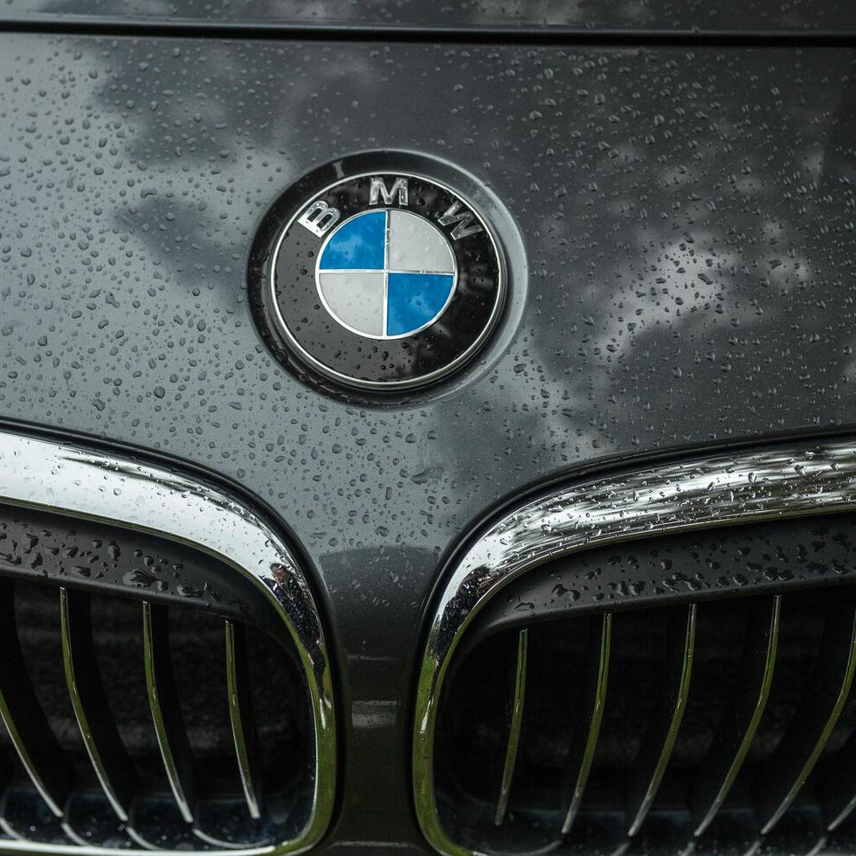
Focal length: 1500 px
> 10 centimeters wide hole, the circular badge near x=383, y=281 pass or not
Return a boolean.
True
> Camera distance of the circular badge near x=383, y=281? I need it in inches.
About 20.4 inches
